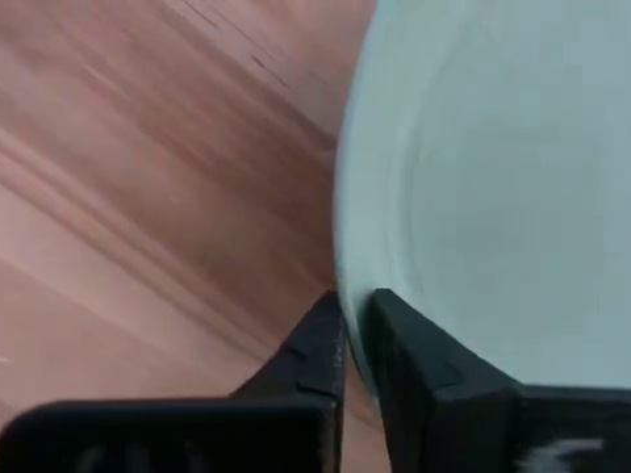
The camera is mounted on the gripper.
In camera coordinates, the point at x=314, y=262 has a depth of 12.1 centimeters.
In camera coordinates, the point at x=425, y=442 has a depth of 6.3 centimeters.
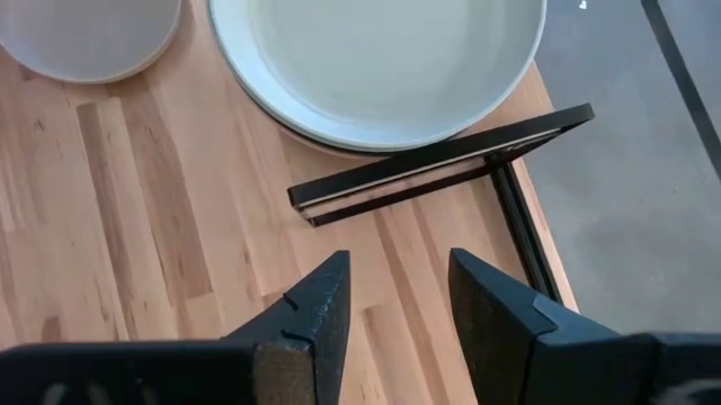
In camera coordinates, the point at x=230, y=167 has a depth of 38.8 centimeters.
In camera coordinates, the point at x=624, y=315 has a depth of 127.2 centimeters.
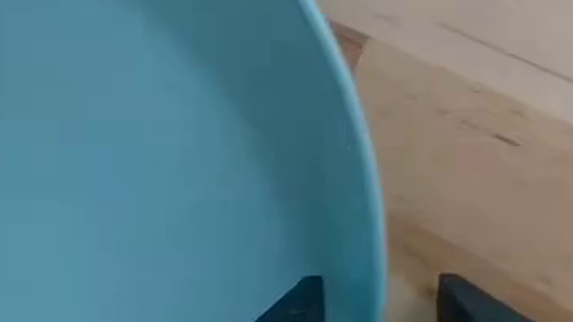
In camera coordinates, the point at x=444, y=146 has a depth of 10.9 centimeters.
In camera coordinates, the point at x=429, y=198 has a depth of 11.0 centimeters.
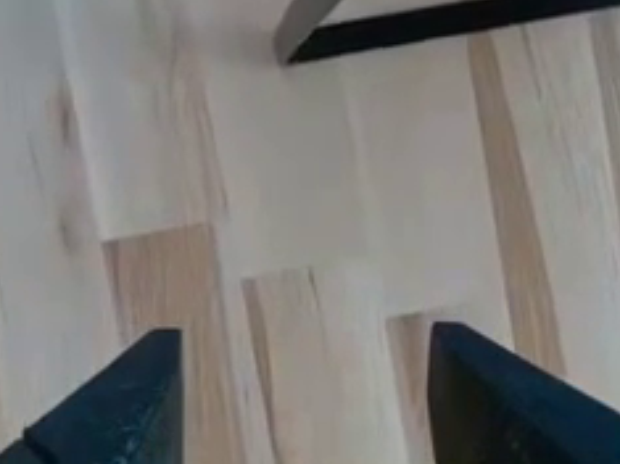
In camera coordinates, the point at x=539, y=452 has a depth of 7.7 centimeters.
In camera coordinates, the point at x=349, y=83 has a depth of 29.3 centimeters.
